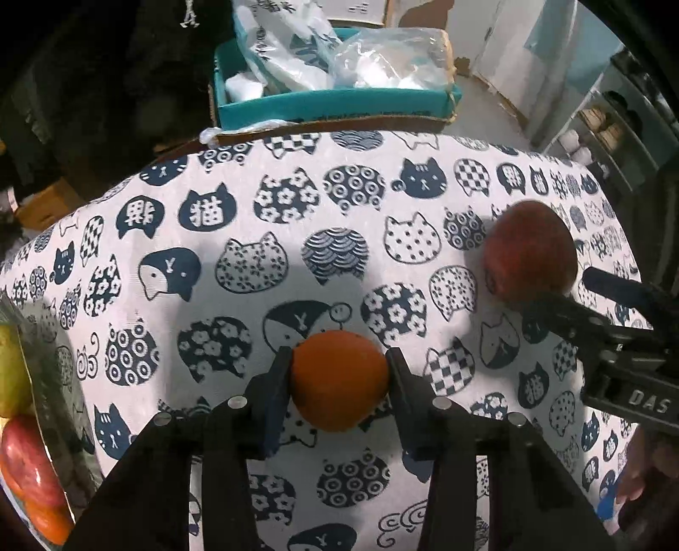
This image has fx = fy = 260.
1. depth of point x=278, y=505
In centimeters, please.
~9.9 centimeters
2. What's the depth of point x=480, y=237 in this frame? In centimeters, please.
~17.6 centimeters
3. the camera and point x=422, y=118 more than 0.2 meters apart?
yes
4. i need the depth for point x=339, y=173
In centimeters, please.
~16.0 centimeters
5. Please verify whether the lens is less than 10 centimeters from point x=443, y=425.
yes
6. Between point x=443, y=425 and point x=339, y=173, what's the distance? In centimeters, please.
~15.3 centimeters
